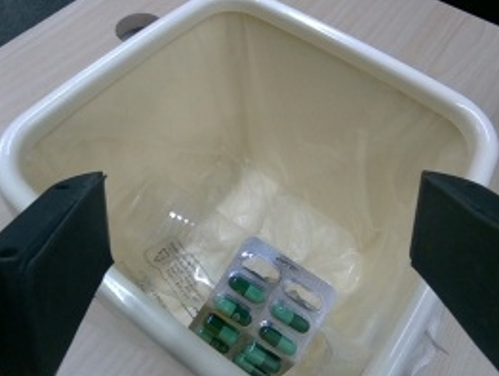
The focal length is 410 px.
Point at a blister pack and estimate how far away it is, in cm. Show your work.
Position in the image: (265, 310)
Edges: (217, 281), (309, 343)
Apparent size = sqrt((309 - 217)^2 + (343 - 281)^2) = 111 px
Real size: about 5.3 cm
Distance from the camera = focal length * real size / apparent size = 410 * 5.3 / 111 = 19.6 cm
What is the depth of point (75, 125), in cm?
17.6
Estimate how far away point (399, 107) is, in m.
0.199
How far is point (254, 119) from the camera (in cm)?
27.6
